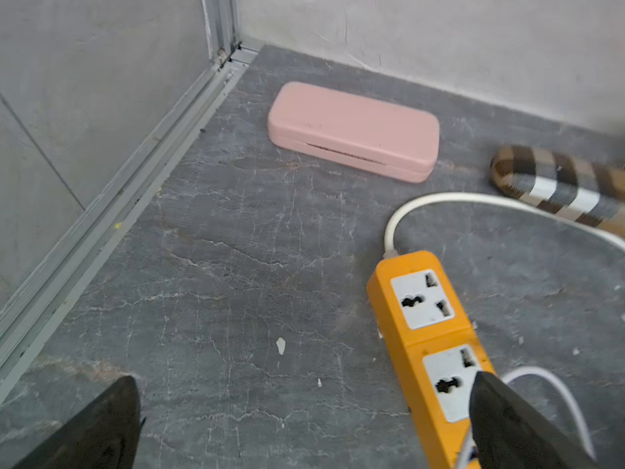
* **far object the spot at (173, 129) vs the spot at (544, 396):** the spot at (173, 129)
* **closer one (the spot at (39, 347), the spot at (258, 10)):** the spot at (39, 347)
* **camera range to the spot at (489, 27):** 0.368 meters
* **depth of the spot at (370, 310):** 0.252 meters
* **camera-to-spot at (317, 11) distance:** 0.406 meters
